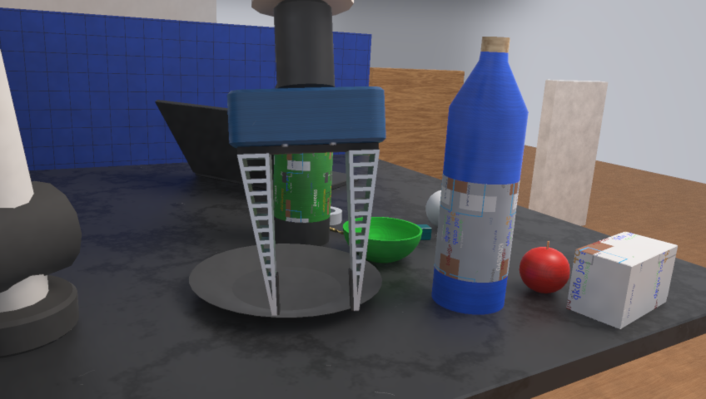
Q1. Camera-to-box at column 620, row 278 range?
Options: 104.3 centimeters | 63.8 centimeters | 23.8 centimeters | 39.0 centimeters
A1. 63.8 centimeters

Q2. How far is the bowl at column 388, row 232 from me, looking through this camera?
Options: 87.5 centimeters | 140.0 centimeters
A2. 87.5 centimeters

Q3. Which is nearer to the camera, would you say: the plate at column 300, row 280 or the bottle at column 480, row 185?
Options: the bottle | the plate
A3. the bottle

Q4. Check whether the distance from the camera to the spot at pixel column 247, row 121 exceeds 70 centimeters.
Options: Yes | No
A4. No

